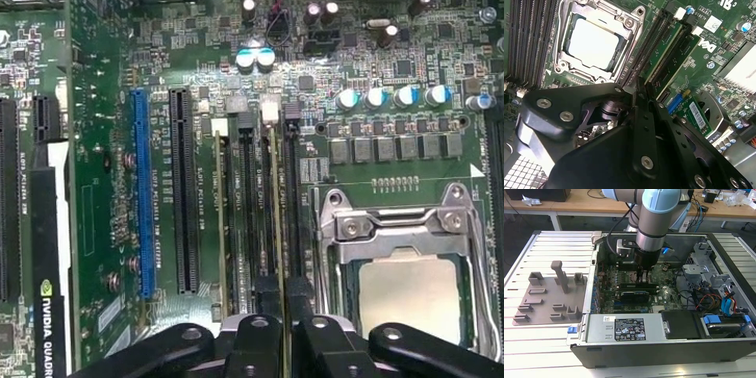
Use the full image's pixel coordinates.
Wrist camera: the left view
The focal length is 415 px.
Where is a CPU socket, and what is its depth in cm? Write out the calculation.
Position in the image: (407, 280)
Edge pixels: (316, 279), (485, 270)
Apparent size = sqrt((485 - 316)^2 + (279 - 270)^2) = 169 px
Physical size ≈ 7.6 cm
Depth = focal length * physical size / apparent size = 415 * 7.6 / 169 = 18.7 cm
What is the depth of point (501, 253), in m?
0.18
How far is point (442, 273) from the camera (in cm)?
18.0
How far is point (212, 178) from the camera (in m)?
0.19
